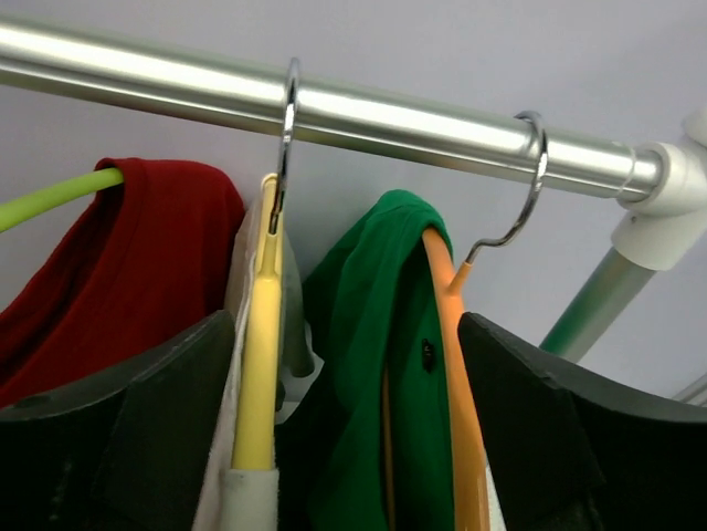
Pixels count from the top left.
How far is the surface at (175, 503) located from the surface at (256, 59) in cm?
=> 30.1
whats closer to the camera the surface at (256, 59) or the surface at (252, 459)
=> surface at (252, 459)
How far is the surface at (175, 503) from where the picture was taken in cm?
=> 10.1
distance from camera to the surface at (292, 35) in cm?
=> 30.7
